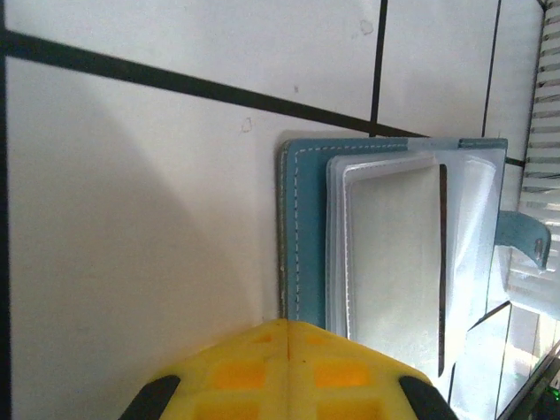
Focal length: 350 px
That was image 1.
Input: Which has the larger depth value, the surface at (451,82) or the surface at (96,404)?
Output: the surface at (451,82)
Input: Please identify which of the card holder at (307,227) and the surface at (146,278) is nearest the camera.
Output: the surface at (146,278)
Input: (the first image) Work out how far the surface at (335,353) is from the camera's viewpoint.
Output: 73 mm
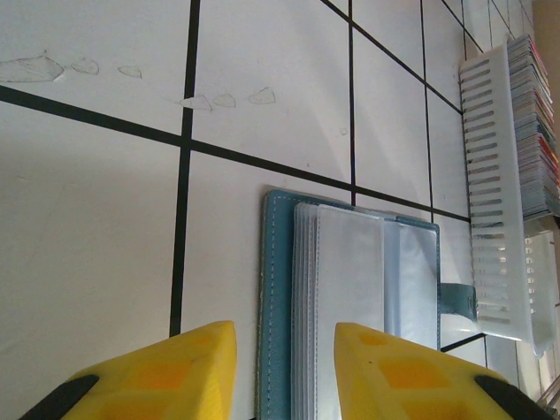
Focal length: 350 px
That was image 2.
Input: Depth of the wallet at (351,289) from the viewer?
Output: 157 mm
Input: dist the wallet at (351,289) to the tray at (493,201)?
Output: 203 mm
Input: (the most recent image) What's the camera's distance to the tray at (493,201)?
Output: 291 mm
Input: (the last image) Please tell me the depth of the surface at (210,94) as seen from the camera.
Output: 130 mm
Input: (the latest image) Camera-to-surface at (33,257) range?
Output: 88 mm
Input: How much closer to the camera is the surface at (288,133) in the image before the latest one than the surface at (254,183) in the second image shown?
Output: 48 mm
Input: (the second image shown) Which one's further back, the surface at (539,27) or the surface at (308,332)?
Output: the surface at (539,27)
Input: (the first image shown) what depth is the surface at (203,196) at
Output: 79 mm
